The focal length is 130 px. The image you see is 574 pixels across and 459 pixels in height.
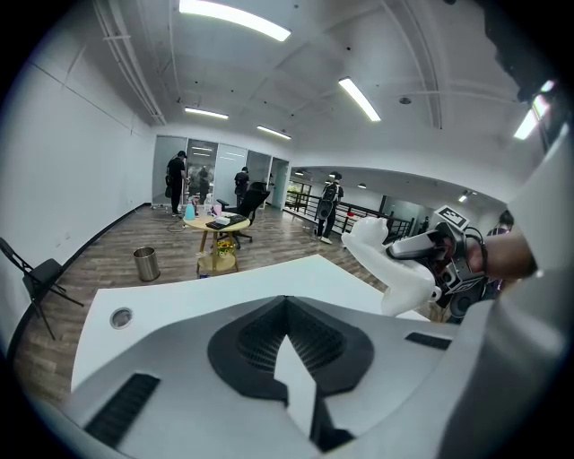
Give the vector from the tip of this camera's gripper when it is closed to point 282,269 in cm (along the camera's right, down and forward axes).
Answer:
(-2.0, 10.5, 41.7)

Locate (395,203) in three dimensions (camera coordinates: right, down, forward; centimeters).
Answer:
(504.4, -123.1, 515.3)

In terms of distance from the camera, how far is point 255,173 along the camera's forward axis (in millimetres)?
5175

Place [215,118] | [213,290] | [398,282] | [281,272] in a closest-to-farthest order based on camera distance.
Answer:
[398,282]
[213,290]
[281,272]
[215,118]

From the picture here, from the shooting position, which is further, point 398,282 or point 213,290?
point 213,290

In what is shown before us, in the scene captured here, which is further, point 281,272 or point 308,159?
point 308,159

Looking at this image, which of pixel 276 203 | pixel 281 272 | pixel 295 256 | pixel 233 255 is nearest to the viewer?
pixel 281 272

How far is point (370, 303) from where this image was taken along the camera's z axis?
400 mm

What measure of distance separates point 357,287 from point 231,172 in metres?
5.366

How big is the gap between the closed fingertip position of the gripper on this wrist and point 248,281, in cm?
35.6

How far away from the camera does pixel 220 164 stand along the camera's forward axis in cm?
436.6

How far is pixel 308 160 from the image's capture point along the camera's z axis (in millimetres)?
4868

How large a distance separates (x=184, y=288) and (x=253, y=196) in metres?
1.662

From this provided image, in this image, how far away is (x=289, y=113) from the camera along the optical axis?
3.807 m

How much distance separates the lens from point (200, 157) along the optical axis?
392.7 cm

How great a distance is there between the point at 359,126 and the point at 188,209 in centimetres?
453.8

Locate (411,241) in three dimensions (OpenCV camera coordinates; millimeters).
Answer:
(197, 19, 168)

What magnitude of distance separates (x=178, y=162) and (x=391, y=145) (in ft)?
17.365

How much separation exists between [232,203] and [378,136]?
5.324 meters

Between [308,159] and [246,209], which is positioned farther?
[308,159]

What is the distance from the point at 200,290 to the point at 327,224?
10.148ft

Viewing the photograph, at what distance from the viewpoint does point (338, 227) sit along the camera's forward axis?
4.353 meters

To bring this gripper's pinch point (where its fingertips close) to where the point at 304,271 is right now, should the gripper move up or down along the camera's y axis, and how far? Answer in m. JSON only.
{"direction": "down", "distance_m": 0.118}

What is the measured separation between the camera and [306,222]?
15.684 feet

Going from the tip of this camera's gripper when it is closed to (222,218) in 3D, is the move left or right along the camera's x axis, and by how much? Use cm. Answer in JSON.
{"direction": "left", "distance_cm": 50.5}

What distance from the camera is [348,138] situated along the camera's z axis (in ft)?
11.254

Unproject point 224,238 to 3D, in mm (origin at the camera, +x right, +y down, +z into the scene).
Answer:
(-1066, 143, 2238)
